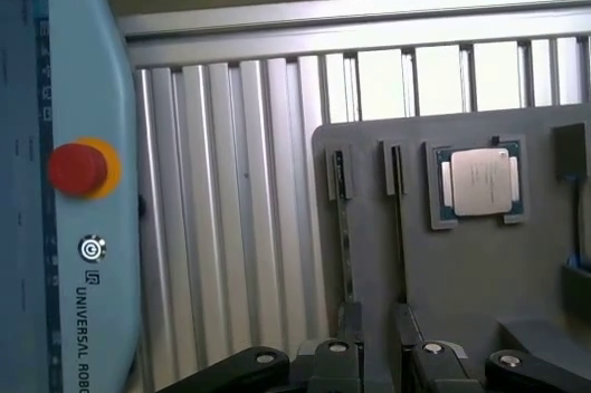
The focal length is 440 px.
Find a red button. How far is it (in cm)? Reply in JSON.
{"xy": [76, 165], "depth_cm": 24.6}
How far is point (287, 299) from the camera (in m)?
0.31
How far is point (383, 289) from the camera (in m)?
0.30
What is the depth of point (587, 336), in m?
0.30
